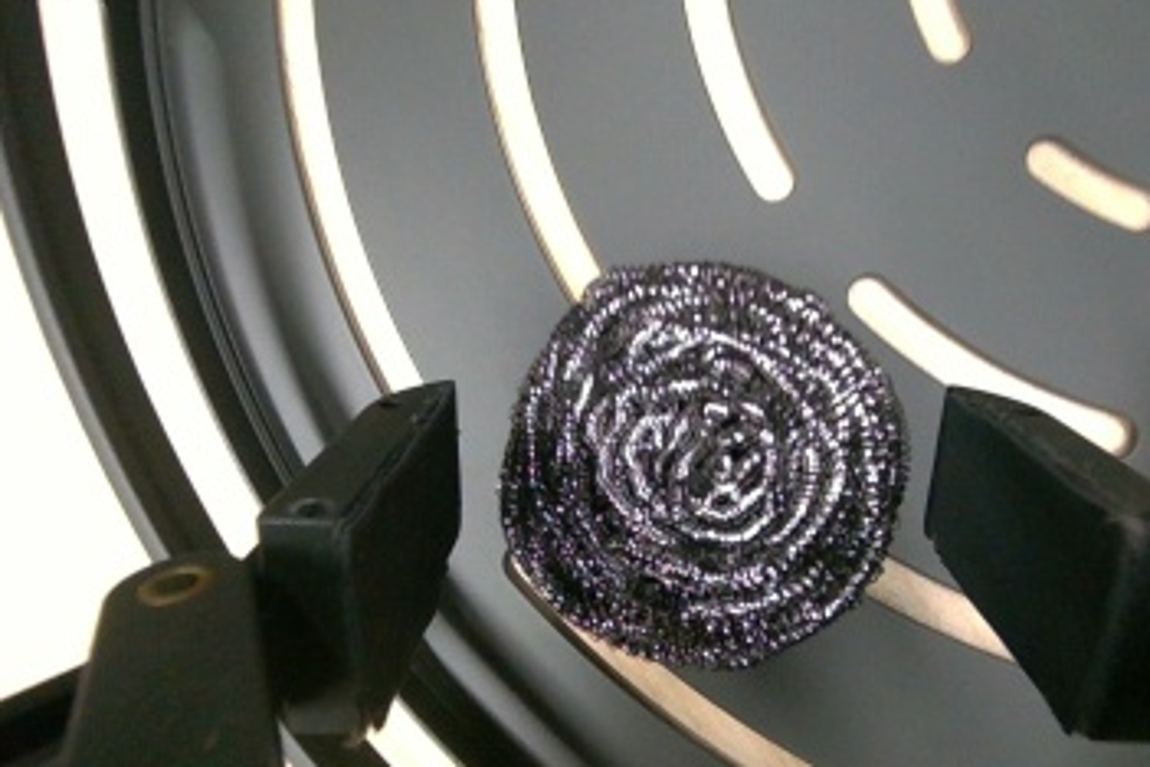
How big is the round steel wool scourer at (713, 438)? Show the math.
Real size ≈ 5.7 cm
Edges: (641, 657), (767, 277)
Size in the image = √((767 − 641)² + (657 − 277)²) = 400 px
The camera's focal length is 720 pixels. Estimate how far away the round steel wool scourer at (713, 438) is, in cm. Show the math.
Depth = focal length × real size ÷ size in the image = 720 × 5.7 ÷ 400 = 10.3 cm
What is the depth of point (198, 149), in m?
0.141
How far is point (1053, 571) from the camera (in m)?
0.074
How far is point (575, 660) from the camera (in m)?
0.136
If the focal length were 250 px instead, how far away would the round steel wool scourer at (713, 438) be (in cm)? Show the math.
Depth = focal length × real size ÷ size in the image = 250 × 5.7 ÷ 400 = 3.6 cm
